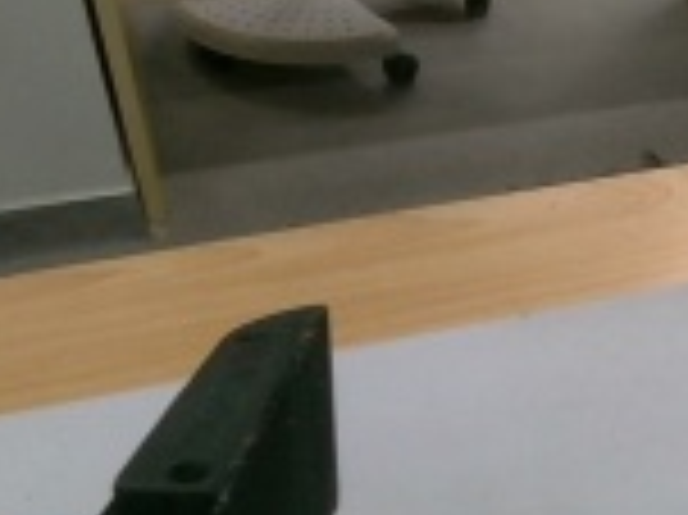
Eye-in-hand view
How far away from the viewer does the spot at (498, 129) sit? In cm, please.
164 centimeters.

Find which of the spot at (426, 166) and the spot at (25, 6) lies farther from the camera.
The spot at (426, 166).

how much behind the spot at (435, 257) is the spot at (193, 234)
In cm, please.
108 centimeters.

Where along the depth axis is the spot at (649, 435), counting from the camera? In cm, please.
26 centimeters.

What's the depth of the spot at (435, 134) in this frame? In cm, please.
165 centimeters.

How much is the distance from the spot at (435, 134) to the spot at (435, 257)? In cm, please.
129 centimeters.

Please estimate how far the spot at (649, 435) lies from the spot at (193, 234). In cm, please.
123 centimeters.

